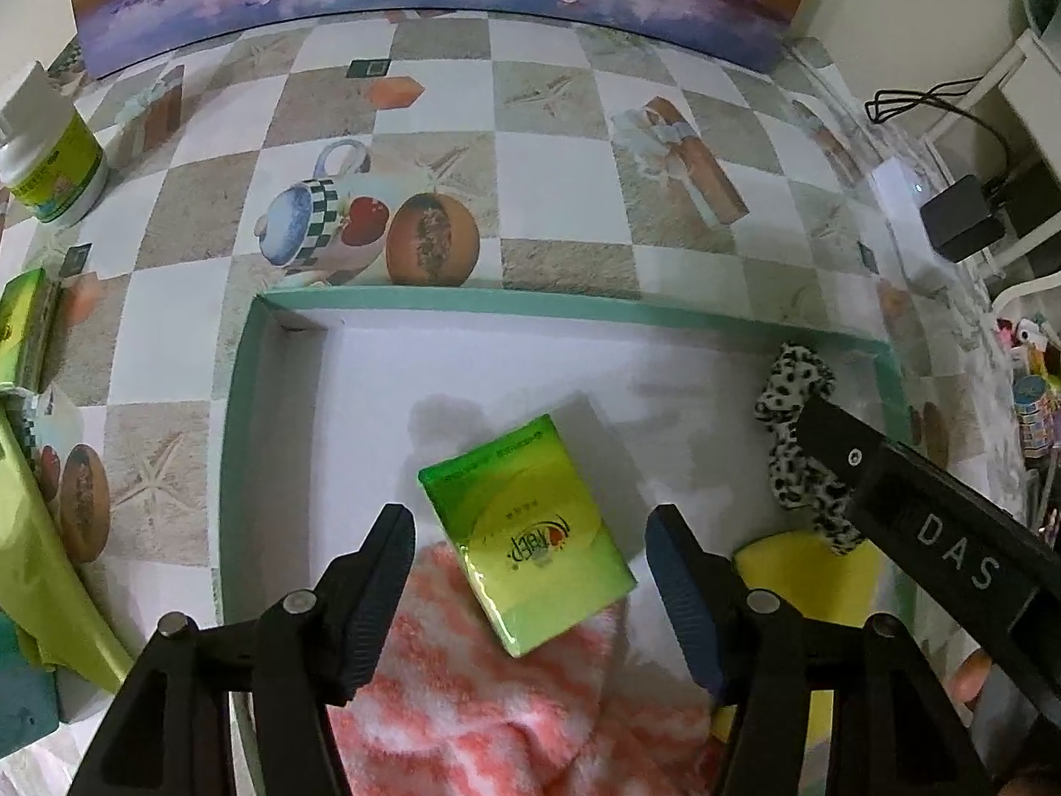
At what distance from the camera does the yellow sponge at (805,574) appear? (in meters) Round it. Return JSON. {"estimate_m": 0.15}
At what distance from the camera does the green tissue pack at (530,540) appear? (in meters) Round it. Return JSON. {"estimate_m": 0.13}
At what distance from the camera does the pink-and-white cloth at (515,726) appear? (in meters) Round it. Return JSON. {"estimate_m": 0.11}
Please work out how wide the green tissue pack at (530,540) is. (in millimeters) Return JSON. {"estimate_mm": 46}
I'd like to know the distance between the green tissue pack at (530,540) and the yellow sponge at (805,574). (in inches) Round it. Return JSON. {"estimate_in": 4}
